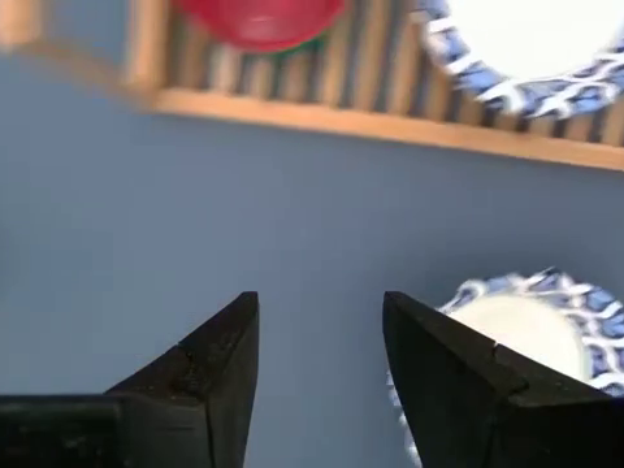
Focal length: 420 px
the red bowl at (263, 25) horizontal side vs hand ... left
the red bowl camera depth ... 28.6 cm
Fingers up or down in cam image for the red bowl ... up
